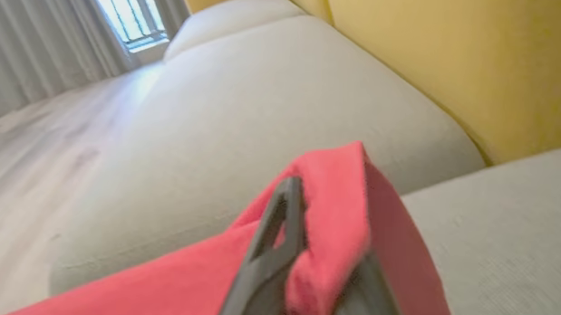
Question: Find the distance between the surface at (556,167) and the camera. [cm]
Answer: I'd say 36.0cm.

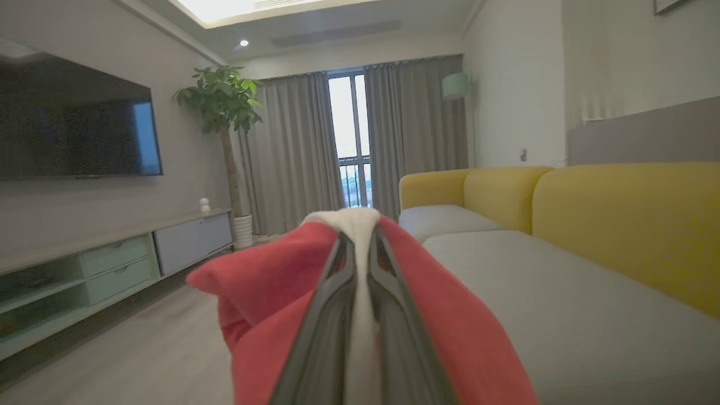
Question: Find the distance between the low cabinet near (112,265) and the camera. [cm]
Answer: I'd say 149.8cm.

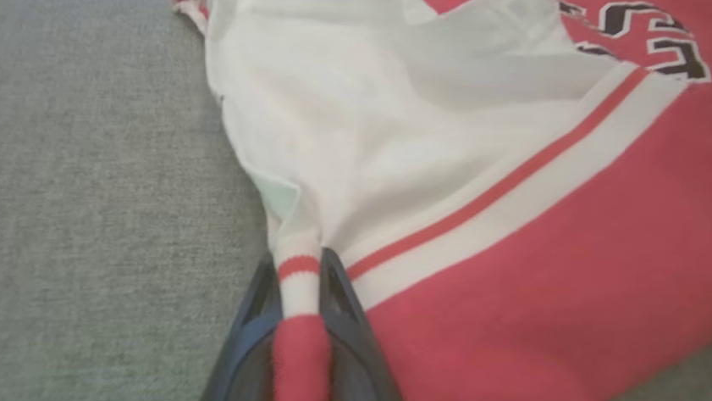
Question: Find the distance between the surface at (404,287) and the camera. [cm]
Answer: I'd say 10.0cm.

